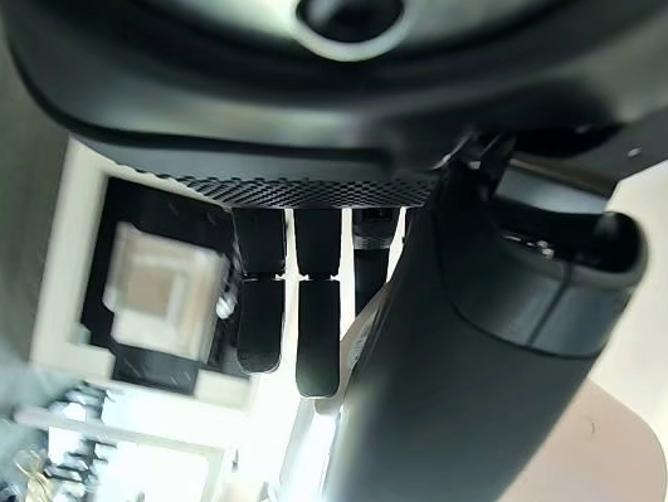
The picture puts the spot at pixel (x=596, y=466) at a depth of 171mm.
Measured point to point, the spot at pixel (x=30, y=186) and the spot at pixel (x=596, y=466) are 1395mm apart.
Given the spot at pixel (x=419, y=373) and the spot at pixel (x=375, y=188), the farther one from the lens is the spot at pixel (x=375, y=188).
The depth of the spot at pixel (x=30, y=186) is 1117mm.
